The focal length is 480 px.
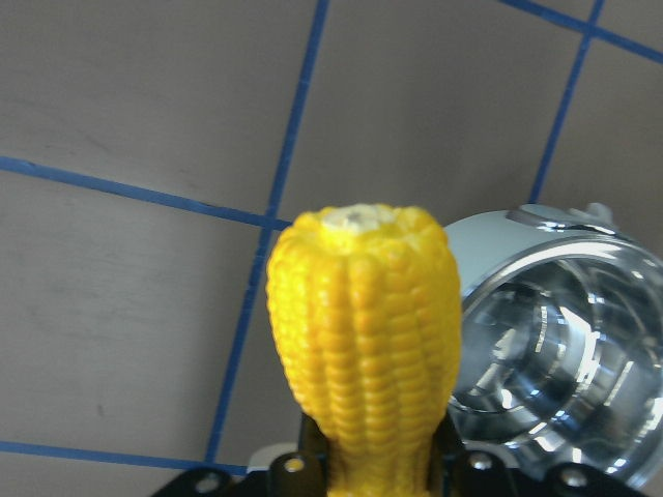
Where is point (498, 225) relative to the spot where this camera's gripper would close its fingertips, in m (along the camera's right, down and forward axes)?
(0.115, -0.076, 0.214)

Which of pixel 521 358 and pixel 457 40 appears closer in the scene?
pixel 457 40

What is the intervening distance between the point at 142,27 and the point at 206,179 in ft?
0.408

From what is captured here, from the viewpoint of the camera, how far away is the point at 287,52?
15.44 inches

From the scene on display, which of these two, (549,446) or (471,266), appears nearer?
(471,266)

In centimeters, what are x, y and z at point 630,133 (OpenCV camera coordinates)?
(28.9, -11.3, 46.9)

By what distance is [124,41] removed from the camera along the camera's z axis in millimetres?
368

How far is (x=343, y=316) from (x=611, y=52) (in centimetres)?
46.8

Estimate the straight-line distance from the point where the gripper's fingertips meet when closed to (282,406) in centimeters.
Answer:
31.4

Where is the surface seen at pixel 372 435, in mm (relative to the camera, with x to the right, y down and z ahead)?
(10, 50, 127)

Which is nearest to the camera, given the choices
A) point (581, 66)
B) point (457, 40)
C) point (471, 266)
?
point (471, 266)

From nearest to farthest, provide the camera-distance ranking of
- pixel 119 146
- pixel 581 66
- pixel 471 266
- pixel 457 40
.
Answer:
pixel 471 266, pixel 119 146, pixel 457 40, pixel 581 66

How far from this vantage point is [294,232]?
0.122 m

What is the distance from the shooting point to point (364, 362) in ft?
0.381

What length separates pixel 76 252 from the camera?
39.1cm

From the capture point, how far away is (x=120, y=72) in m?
0.371

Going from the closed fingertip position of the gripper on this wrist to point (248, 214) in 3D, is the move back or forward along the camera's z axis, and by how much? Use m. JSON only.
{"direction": "forward", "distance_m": 0.252}

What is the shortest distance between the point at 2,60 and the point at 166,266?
19.5cm

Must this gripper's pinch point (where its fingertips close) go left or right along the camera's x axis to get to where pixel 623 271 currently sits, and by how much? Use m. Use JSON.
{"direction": "right", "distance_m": 0.204}

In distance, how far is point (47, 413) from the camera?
0.412 meters

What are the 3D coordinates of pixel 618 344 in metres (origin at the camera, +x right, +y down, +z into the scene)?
(0.246, 0.084, 0.415)

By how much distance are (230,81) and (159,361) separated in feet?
0.815

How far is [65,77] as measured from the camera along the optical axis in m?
0.365

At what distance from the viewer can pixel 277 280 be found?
0.120m

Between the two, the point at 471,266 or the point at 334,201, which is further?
the point at 334,201

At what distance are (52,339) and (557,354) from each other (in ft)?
1.472

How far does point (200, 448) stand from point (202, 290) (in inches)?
6.04
